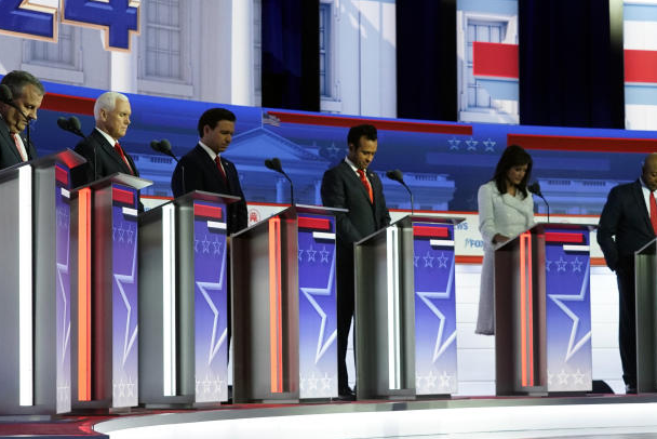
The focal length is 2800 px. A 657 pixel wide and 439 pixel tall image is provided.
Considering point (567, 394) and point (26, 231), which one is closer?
point (26, 231)

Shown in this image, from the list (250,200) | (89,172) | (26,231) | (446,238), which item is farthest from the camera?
(250,200)

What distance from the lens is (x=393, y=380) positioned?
11.5 m

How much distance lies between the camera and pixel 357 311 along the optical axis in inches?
449

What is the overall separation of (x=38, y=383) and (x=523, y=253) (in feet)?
18.1

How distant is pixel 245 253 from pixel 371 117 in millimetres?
6702

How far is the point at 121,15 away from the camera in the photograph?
14891mm

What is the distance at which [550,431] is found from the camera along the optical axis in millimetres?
12101

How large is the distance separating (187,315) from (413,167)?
7872mm

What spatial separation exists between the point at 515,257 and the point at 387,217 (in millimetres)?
623

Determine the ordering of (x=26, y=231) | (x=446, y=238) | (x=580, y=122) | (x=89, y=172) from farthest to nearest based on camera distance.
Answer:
1. (x=580, y=122)
2. (x=446, y=238)
3. (x=89, y=172)
4. (x=26, y=231)

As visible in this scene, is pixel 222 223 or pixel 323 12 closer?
pixel 222 223

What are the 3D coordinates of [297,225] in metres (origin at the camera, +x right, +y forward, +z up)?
(-0.12, 10.68, -0.02)

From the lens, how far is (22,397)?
7061mm

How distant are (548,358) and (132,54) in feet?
11.8

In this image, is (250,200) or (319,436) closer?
(319,436)

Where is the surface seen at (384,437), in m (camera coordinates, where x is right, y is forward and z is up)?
(0.22, 11.05, -0.86)

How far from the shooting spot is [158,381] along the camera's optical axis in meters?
9.28

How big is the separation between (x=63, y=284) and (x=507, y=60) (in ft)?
37.5

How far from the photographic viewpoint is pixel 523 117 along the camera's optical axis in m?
18.6

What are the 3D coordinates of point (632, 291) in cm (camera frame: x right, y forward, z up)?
(151, 1389, -36)

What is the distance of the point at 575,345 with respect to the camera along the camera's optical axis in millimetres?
12583

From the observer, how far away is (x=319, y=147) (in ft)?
54.6
